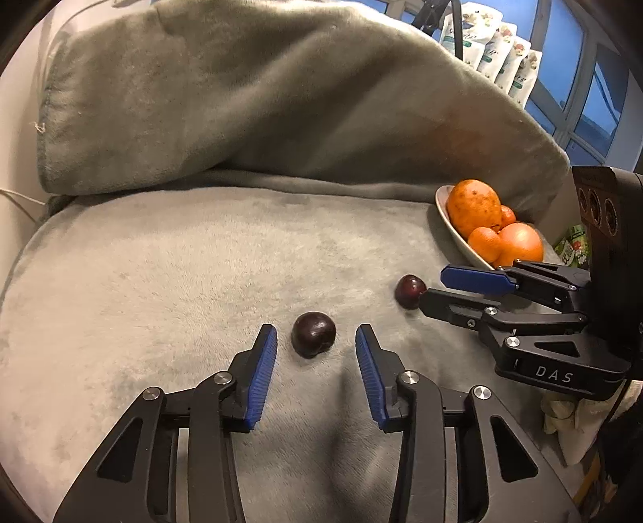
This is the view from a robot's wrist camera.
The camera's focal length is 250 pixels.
Can you tell how far the cherry at [313, 334] is from the camera?
Options: 19 cm | 13 cm
13 cm
Farther one, the point at [216, 154] or the point at [217, 262]?
Options: the point at [217, 262] | the point at [216, 154]
the point at [216, 154]
Depth comparison between the point at [504, 200] and the point at [429, 309]: which is farther?
Options: the point at [429, 309] | the point at [504, 200]
the point at [504, 200]
From the camera, how far is the point at [168, 357]?
Options: 23 cm | 11 cm
11 cm
How far is the point at [467, 91] from where the picture was taken?
Options: 27 cm | 18 cm
18 cm
